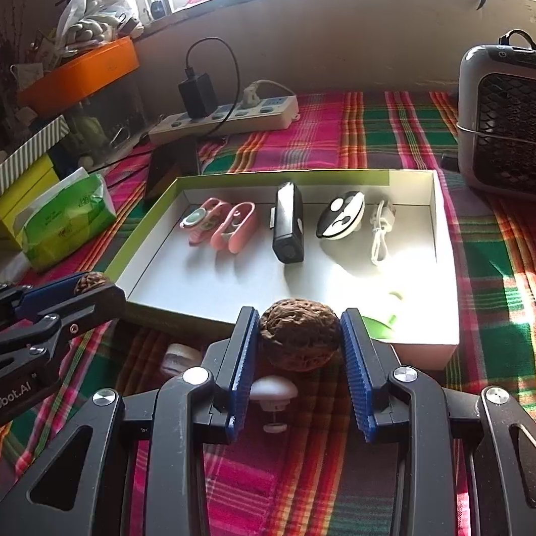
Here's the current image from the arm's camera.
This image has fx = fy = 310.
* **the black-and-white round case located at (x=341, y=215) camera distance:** 23 cm
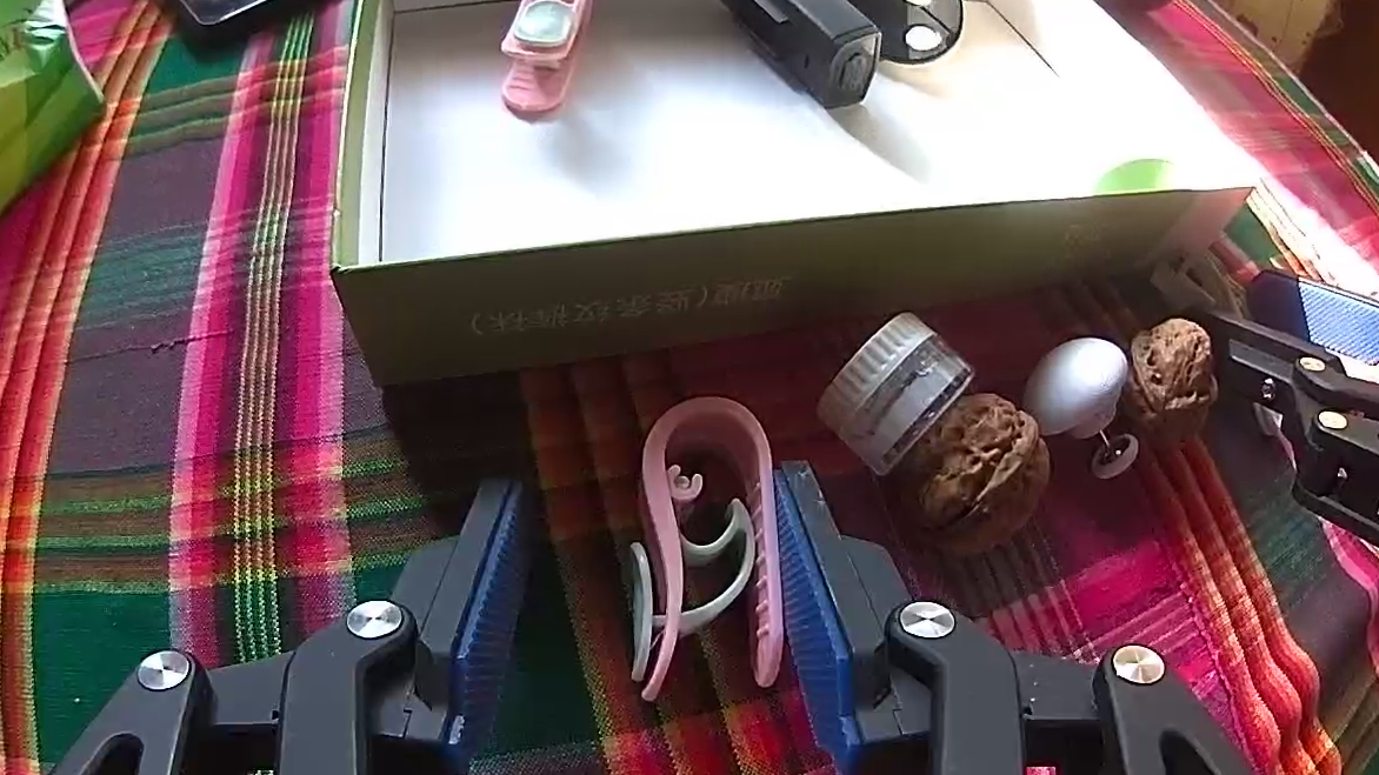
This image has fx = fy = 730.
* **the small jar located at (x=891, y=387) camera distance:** 12 cm
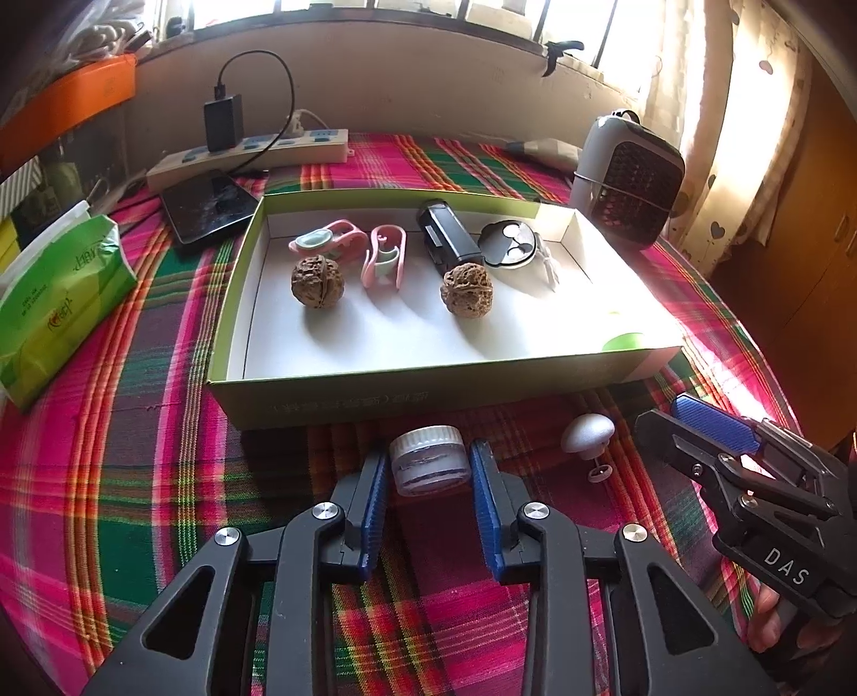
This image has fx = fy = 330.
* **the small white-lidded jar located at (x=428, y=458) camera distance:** 11 cm
